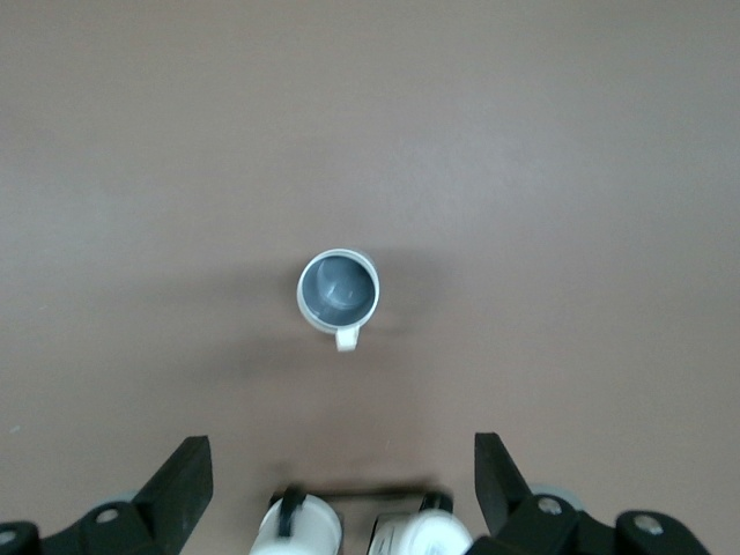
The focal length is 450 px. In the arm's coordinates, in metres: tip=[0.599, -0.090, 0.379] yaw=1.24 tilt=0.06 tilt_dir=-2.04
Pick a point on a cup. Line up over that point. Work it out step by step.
Cup: pixel (338, 283)
Going straight down, the gripper lands at: (377, 301)
Gap right in the picture: about -0.049 m
Gap up in the picture: about 0.015 m
Picture right, in the arm's axes = (cos(yaw), sin(yaw)) = (cos(1.24), sin(1.24)) = (0.325, 0.946)
Picture up, in the arm's axes = (-sin(yaw), cos(yaw)) = (-0.946, 0.325)
Move = gap right * picture right + gap up * picture up = -0.049 * (0.325, 0.946) + 0.015 * (-0.946, 0.325) = (-0.030, -0.041) m
Target = tip + move = (0.599, -0.090) + (-0.030, -0.041) = (0.569, -0.131) m
Distance to move = sqrt((-0.030)^2 + (-0.041)^2) = 0.051 m
Lined up before the move (within 0.02 m)? 0.051 >= 0.02, so no
